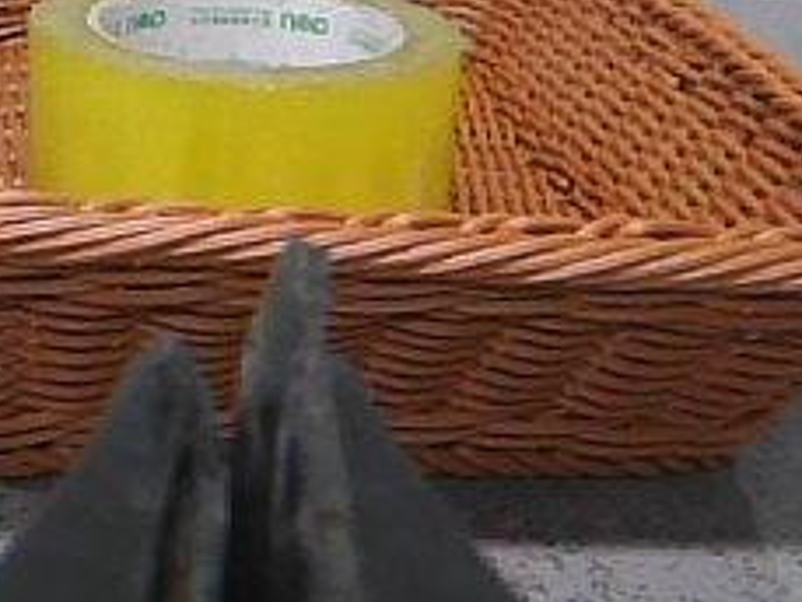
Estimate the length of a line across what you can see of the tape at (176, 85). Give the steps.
Real size: about 10.4 cm
Opposite edges: (30, 77), (456, 100)
Size in the image = sqrt((456 - 30)^2 + (100 - 77)^2) = 427 px
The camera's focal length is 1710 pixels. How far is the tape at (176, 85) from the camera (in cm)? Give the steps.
Depth = focal length * real size / size in the image = 1710 * 10.4 / 427 = 41.6 cm
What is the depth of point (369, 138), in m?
0.397
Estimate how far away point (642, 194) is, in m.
0.444
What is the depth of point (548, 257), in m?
0.297
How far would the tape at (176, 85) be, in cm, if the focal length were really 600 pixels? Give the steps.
Depth = focal length * real size / size in the image = 600 * 10.4 / 427 = 14.6 cm
